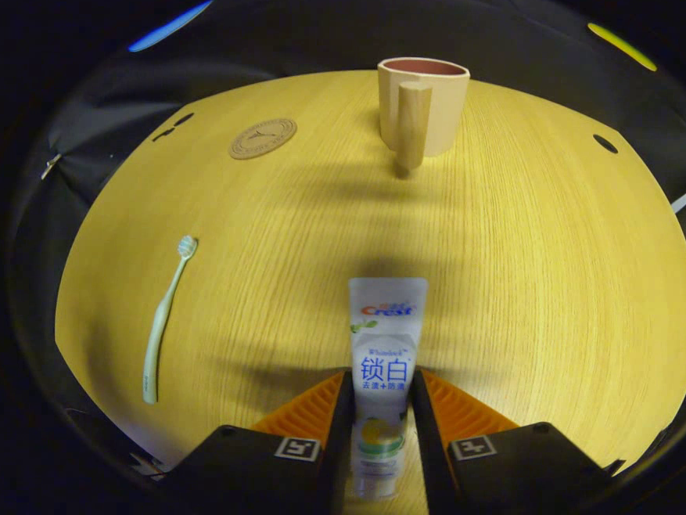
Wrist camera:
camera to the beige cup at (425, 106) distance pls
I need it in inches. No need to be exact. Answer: Maybe 5in.
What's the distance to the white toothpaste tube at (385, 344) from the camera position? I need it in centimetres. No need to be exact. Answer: That's 12cm.
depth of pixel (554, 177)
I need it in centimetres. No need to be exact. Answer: I'd estimate 18cm.
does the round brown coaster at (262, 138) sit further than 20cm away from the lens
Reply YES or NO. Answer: YES.
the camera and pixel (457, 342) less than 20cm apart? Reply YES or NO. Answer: YES.
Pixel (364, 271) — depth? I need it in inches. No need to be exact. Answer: It's roughly 7in from the lens.
